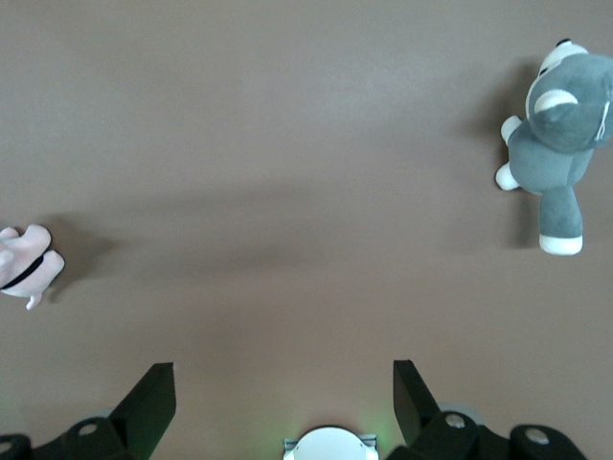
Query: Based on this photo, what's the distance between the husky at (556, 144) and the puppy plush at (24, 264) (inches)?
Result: 31.0
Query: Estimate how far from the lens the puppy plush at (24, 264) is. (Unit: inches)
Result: 22.7
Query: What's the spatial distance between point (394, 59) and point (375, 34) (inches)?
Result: 1.8
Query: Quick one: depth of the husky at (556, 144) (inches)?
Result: 18.5
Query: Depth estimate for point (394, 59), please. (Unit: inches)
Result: 21.8
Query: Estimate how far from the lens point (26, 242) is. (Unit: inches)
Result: 23.2
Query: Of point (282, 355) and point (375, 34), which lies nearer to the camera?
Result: point (375, 34)
